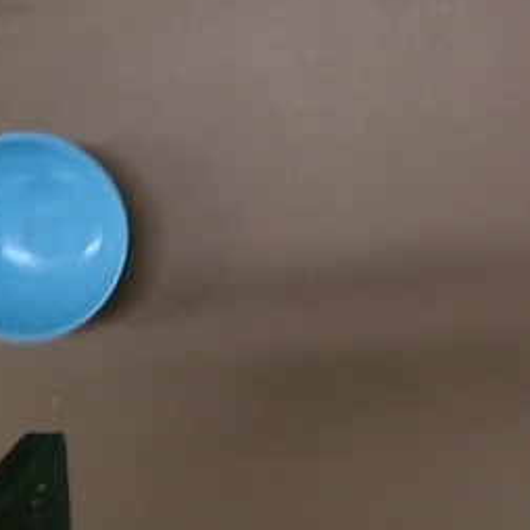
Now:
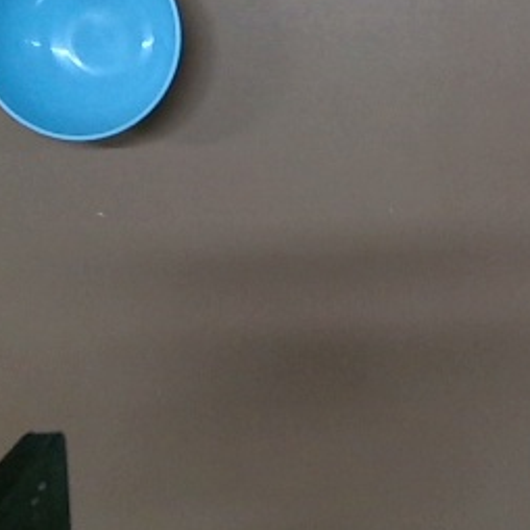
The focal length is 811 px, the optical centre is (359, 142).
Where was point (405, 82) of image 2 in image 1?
[353, 256]
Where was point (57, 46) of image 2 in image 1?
[6, 243]
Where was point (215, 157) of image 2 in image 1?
[169, 339]
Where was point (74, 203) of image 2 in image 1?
[29, 391]
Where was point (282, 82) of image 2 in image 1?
[232, 262]
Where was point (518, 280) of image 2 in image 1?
[475, 445]
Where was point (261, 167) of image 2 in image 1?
[215, 347]
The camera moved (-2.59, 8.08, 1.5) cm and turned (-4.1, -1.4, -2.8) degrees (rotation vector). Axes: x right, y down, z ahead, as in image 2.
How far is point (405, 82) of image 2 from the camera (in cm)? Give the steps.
Match in image 1: (353, 256)
Lens distortion: small
With the camera's turn undone = (353, 256) rotated by (4.1, 1.4, 2.8) degrees = (369, 197)
Parallax in y = 197 - 82 = 115 px
Pixels from centre = 197 - 142 = 55 px
Depth = (focal length · move down - pixels from centre · move ahead) / parallax = (811 · 8.08 - 55 · 1.5) / 115 = (6552.88 - 82.5) / 115 = 6470.38 / 115 = 56.3 cm
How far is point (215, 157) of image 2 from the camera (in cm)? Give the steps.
Match in image 1: (169, 339)
Lens distortion: small
With the camera's turn undone = (169, 339) rotated by (4.1, 1.4, 2.8) degrees = (185, 269)
Parallax in y = 269 - 157 = 112 px
Pixels from centre = 269 - 142 = 127 px
Depth = (focal length · move down - pixels from centre · move ahead) / parallax = (811 · 8.08 - 127 · 1.5) / 112 = (6552.88 - 190.5) / 112 = 6362.38 / 112 = 56.8 cm
